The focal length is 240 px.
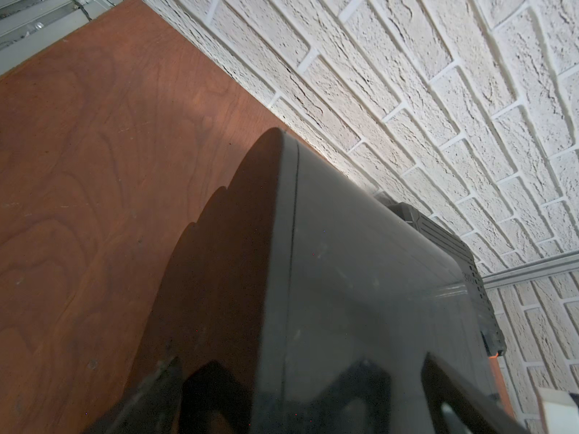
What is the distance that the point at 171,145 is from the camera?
0.291 m

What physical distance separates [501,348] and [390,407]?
0.628 meters

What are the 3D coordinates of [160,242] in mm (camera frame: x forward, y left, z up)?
(242, 123, -23)

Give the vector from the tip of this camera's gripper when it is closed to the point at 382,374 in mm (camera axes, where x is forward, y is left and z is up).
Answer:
(7, -34, -10)

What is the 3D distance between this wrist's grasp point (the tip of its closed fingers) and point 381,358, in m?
0.036

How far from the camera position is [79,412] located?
6.56 inches

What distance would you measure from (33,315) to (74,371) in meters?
0.045

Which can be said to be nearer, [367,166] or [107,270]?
[107,270]

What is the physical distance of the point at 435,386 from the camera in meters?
0.080

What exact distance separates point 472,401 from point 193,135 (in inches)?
13.29

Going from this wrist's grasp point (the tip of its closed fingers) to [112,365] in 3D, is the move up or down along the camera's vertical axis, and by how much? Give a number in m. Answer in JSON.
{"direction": "down", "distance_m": 0.050}

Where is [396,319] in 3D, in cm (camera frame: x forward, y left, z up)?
(12.0, -5.4, -4.9)

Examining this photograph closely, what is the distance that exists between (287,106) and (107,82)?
270 millimetres

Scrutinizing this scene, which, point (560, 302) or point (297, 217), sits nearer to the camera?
point (297, 217)

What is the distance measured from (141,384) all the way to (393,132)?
0.505 meters

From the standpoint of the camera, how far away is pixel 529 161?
0.469 metres

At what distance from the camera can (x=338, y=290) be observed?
10.3cm

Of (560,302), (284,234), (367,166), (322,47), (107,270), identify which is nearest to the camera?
(284,234)

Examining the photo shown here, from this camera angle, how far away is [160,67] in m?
0.327

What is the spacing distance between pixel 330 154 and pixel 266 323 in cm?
48.2

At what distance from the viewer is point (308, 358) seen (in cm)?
8.3

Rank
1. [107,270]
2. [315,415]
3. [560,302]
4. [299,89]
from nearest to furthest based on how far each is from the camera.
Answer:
[315,415] → [107,270] → [299,89] → [560,302]

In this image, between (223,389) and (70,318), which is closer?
(223,389)

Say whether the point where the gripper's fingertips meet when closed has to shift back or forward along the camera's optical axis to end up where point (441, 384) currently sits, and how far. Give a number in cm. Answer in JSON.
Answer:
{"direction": "back", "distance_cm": 1.7}

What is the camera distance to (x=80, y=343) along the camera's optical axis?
181 mm

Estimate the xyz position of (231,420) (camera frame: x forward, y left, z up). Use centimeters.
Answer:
(6.9, 1.6, -5.4)

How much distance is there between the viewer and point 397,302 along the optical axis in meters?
0.125
